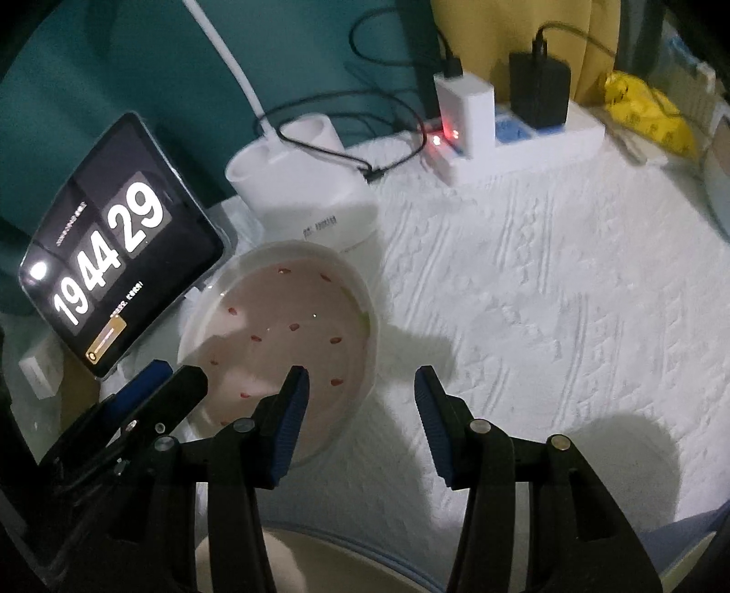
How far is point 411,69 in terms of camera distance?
0.190 m

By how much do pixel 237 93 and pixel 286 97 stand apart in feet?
0.134

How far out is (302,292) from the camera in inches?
6.69

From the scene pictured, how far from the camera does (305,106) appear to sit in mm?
192

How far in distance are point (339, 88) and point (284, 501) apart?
0.317 meters

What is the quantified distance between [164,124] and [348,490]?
31.9cm

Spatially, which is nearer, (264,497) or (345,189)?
(264,497)

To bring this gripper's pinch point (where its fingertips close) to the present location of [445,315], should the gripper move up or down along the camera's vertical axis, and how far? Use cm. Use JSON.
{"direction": "up", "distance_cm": 2.6}

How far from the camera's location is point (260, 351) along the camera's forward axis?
0.182 m

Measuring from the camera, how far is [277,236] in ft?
0.730

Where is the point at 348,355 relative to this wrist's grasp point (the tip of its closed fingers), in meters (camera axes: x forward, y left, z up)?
(0.039, 0.009, 0.002)

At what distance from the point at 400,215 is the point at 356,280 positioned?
10.1 centimetres

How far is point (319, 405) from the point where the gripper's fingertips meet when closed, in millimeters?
49

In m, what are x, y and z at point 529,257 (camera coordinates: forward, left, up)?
(0.162, -0.113, 0.027)

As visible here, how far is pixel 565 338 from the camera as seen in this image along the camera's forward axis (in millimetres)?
135

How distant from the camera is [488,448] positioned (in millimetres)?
65

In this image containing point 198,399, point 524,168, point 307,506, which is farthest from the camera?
point 524,168

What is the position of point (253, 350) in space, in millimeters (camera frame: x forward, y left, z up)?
(180, 74, -36)

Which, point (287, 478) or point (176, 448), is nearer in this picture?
point (176, 448)

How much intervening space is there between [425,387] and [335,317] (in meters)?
0.083

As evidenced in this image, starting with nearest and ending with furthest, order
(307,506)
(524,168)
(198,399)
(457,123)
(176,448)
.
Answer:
(176,448) < (198,399) < (307,506) < (457,123) < (524,168)

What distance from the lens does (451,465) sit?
0.067 meters

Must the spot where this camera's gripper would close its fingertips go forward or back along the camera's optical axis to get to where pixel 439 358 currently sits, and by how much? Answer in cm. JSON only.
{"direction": "forward", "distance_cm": 2.7}

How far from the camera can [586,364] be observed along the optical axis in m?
0.124

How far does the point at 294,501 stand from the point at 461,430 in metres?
0.131

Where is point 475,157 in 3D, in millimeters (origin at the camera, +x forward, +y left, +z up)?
(179, -86, 105)

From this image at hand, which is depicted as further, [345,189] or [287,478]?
[345,189]
